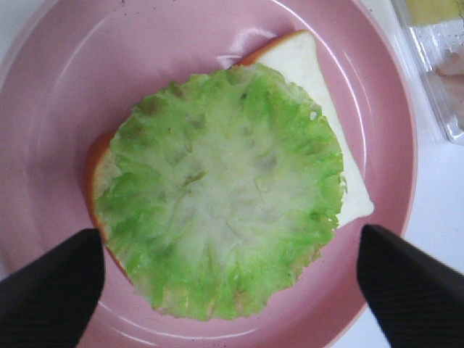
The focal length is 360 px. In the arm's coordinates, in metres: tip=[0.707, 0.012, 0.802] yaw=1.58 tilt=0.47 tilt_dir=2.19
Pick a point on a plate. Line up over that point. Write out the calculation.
Plate: at (90, 57)
Where the gripper would land: (194, 221)
Offset right in the picture: about -0.038 m
Offset up in the picture: about 0.069 m
Picture right, in the arm's axes = (cos(yaw), sin(yaw)) = (cos(1.58), sin(1.58)) = (-0.009, 1.000)
Picture up, in the arm's axes = (-sin(yaw), cos(yaw)) = (-1.000, -0.009)
Move = offset right * picture right + offset up * picture up = -0.038 * (-0.009, 1.000) + 0.069 * (-1.000, -0.009) = (-0.069, -0.039) m
Target = tip + move = (0.707, 0.012) + (-0.069, -0.039) = (0.638, -0.027) m
Length of the move = sqrt((-0.069)^2 + (-0.039)^2) = 0.079 m
Lined up before the move (within 0.02 m)? 0.079 >= 0.02, so no
